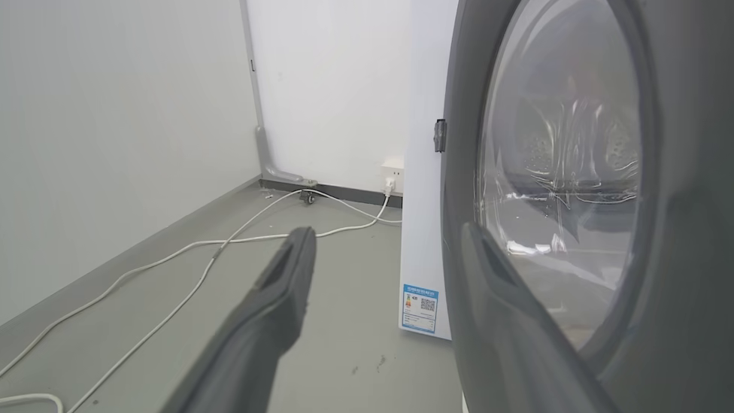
further back: the point at (x=350, y=278) or the point at (x=211, y=245): The point at (x=211, y=245)
lens-to-point at (x=5, y=116) distance: 68cm
Euclidean distance the point at (x=116, y=274) to the point at (x=326, y=147): 70cm
closer to camera (the point at (x=326, y=147) vs the point at (x=195, y=133)): The point at (x=195, y=133)
viewer distance to the point at (x=33, y=148): 73cm
